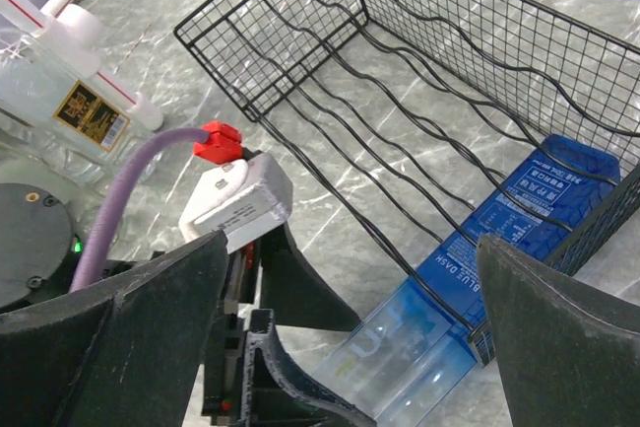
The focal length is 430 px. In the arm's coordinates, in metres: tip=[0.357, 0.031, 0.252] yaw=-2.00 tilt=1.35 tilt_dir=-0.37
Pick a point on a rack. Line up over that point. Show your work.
Rack: at (470, 61)
Going straight down, the gripper lands at: (423, 324)
Gap right in the image: about 0.057 m
Gap up in the image: about 0.288 m
Image right, in the arm's axes = (cos(yaw), sin(yaw)) = (cos(-2.00), sin(-2.00)) = (-0.416, -0.909)
Image up, in the arm's axes = (-sin(yaw), cos(yaw)) = (0.909, -0.416)
Move = gap right * image right + gap up * image up = 0.057 * (-0.416, -0.909) + 0.288 * (0.909, -0.416) = (0.238, -0.172) m
Target = tip + move = (0.357, 0.031) + (0.238, -0.172) = (0.595, -0.141) m
Length of the move = sqrt(0.238^2 + (-0.172)^2) = 0.294 m
Lined up before moving (within 0.02 m)? 0.294 >= 0.02, so no
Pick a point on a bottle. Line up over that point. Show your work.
Bottle: at (52, 111)
Going straight down, the gripper lands at: (423, 324)
Gap right in the image: about -0.337 m
Gap up in the image: about 0.199 m
Image right, in the arm's axes = (cos(yaw), sin(yaw)) = (cos(-2.00), sin(-2.00)) = (-0.416, -0.909)
Image up, in the arm's axes = (-sin(yaw), cos(yaw)) = (0.909, -0.416)
Move = gap right * image right + gap up * image up = -0.337 * (-0.416, -0.909) + 0.199 * (0.909, -0.416) = (0.321, 0.224) m
Target = tip + move = (0.357, 0.031) + (0.321, 0.224) = (0.678, 0.255) m
Length of the move = sqrt(0.321^2 + 0.224^2) = 0.391 m
Lined up before moving (within 0.02 m)? 0.391 >= 0.02, so no
